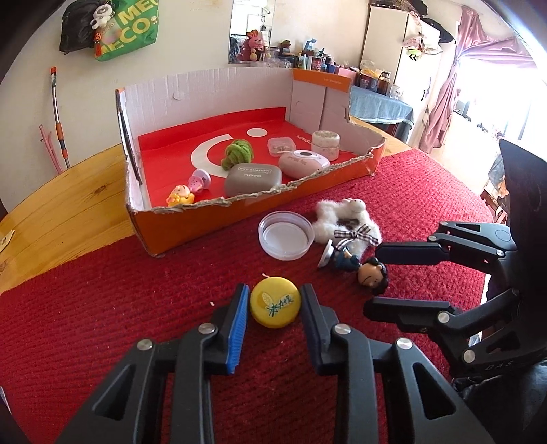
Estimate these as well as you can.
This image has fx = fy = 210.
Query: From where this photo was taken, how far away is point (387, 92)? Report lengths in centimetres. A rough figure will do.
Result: The distance between the lens and point (387, 92) is 113 centimetres.
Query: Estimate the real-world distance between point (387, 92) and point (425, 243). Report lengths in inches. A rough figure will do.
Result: Straight-line distance, point (387, 92) to point (425, 243): 66 inches.
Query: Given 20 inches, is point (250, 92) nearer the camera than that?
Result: Yes
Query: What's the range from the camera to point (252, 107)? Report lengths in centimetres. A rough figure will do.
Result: The camera sees point (252, 107) at a depth of 30 centimetres.
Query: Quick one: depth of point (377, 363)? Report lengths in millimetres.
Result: From where the picture was taken, point (377, 363) is about 61 millimetres away.
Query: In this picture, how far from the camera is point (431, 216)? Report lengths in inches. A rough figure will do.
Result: The depth of point (431, 216) is 8 inches.
